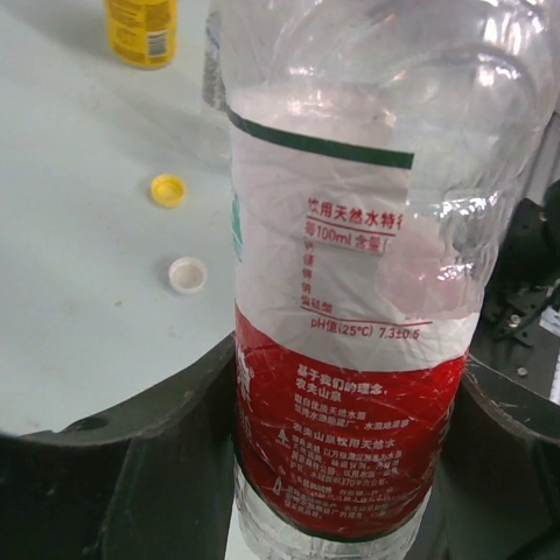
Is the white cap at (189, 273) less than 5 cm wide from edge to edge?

yes

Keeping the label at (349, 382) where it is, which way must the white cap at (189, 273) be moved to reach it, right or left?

right

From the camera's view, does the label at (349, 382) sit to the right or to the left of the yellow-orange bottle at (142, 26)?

right

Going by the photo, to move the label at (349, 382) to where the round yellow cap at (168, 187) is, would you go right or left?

left

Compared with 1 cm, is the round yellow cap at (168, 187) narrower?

no

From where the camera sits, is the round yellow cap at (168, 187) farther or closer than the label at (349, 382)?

farther

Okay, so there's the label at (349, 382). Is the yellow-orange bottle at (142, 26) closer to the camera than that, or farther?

farther

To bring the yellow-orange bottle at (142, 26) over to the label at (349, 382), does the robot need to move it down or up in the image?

down

